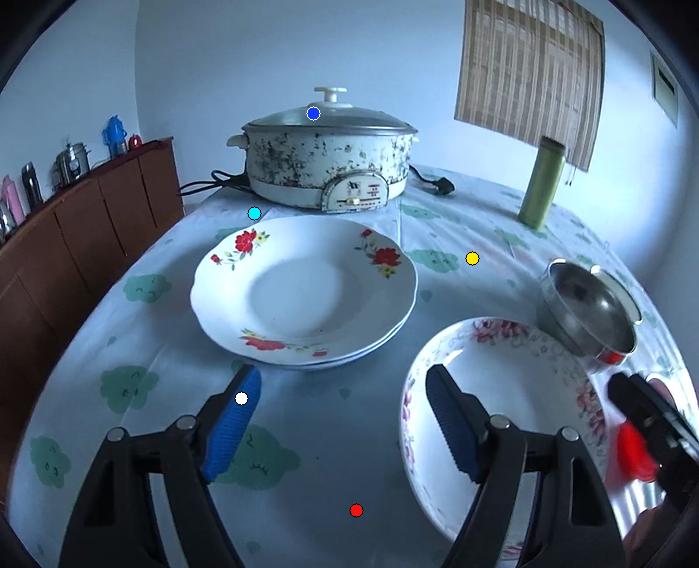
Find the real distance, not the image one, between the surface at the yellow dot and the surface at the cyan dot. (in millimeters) That's roughly 298 millimeters.
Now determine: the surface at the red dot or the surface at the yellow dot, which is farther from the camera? Farther: the surface at the yellow dot
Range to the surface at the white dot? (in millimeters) The camera is 90 millimeters from the surface at the white dot.
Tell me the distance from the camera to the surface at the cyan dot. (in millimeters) 352 millimeters.
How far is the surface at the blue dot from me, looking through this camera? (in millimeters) I'd estimate 326 millimeters.
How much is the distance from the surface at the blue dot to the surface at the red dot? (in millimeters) I get 448 millimeters.
